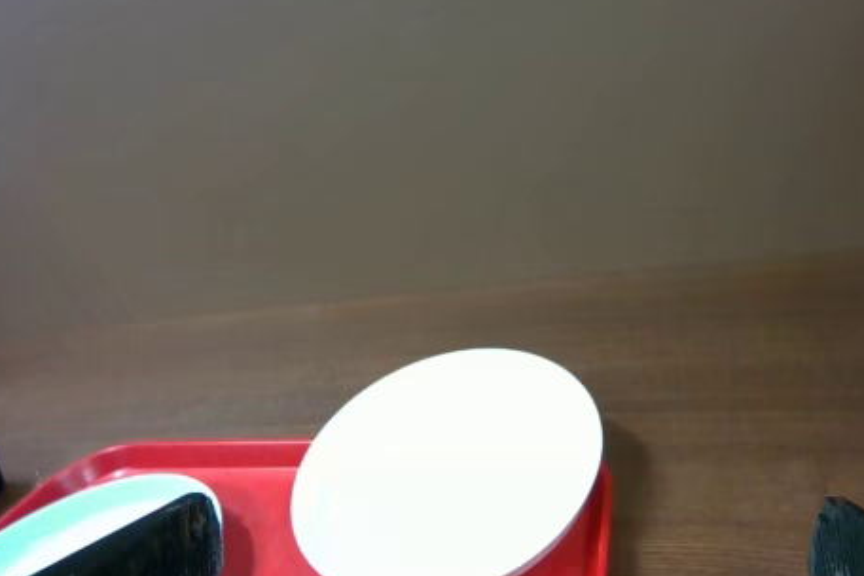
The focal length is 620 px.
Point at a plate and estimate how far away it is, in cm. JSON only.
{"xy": [448, 472], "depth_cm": 38.2}
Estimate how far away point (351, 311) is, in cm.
66.4
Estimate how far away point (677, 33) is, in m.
0.520
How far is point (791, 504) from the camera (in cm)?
31.9
